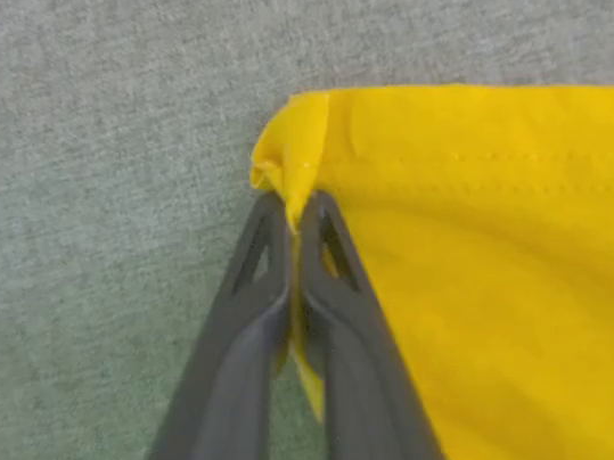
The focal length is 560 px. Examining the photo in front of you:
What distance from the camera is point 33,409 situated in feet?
0.351

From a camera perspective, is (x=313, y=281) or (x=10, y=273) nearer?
(x=313, y=281)

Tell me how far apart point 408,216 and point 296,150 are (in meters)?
0.023

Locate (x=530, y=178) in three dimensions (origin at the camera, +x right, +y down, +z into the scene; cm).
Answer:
(3.8, -0.9, 9.6)

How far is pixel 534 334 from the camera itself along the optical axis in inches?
3.88

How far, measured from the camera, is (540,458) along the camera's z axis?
3.87 inches

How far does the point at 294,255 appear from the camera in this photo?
0.294 ft

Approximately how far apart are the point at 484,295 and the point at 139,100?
71 mm

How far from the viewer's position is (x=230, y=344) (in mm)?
74

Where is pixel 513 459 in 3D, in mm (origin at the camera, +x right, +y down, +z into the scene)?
(34, 38, 99)

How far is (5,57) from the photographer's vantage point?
0.102 metres

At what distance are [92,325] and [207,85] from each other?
1.96 inches

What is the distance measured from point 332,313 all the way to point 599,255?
4.8 centimetres

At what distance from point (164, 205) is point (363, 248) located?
0.122ft

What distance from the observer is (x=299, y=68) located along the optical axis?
0.098 meters

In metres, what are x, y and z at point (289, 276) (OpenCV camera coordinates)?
(-0.003, 0.007, 0.086)

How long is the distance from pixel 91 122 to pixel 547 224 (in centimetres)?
8.4

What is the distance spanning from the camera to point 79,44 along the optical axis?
0.331 ft

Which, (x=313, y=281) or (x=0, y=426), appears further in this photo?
(x=0, y=426)

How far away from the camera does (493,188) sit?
97 mm
